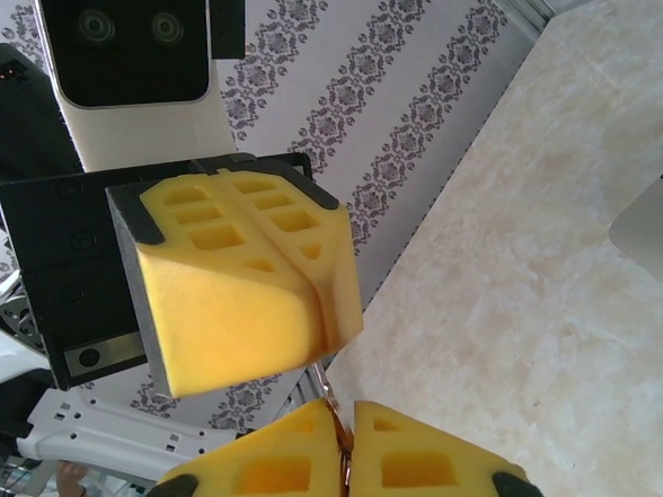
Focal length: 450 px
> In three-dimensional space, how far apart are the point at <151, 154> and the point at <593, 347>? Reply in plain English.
Around 13.9 inches.
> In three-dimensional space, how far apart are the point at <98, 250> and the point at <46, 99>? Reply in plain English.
Around 3.9 inches.
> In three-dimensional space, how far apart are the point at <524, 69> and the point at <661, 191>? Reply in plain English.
Around 19.8 inches.
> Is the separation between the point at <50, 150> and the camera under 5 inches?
no
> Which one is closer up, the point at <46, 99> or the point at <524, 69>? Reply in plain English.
The point at <46, 99> is closer.
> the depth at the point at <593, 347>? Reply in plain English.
It's roughly 13.7 inches from the lens.
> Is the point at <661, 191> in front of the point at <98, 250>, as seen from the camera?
no
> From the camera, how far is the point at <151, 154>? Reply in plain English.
It's 5.5 inches away.
